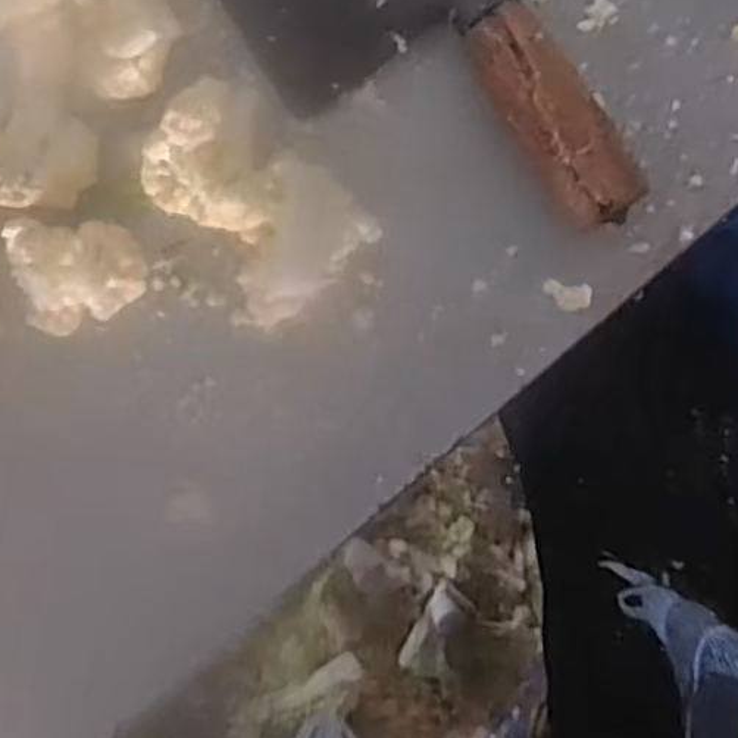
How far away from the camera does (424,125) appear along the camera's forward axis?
34.3 centimetres

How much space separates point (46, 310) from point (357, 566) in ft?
1.108

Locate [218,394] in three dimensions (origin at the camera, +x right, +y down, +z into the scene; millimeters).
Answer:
(-61, 10, 370)

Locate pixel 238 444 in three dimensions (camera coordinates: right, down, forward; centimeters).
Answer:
(-5.2, 3.0, 37.0)

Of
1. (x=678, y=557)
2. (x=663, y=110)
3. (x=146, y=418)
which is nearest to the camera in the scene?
(x=663, y=110)

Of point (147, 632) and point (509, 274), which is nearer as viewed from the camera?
point (509, 274)

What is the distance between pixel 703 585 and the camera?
0.428m

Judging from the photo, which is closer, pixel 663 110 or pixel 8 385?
pixel 663 110

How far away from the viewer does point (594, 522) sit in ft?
1.458

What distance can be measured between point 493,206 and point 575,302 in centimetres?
4.7

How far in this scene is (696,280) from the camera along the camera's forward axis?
43.3cm

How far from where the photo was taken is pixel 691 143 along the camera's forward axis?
338 millimetres

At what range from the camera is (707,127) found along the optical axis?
337 mm

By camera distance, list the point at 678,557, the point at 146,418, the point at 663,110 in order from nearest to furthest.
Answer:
1. the point at 663,110
2. the point at 146,418
3. the point at 678,557

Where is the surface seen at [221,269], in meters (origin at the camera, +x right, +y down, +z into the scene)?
(-0.059, -0.039, 0.362)

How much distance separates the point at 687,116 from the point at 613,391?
152mm

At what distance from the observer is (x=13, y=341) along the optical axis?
376mm

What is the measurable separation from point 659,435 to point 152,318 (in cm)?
24.1

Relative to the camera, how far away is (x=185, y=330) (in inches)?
14.52

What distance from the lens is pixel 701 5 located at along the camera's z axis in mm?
332

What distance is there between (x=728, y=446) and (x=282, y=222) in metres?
0.241

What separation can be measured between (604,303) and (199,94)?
16.9 cm
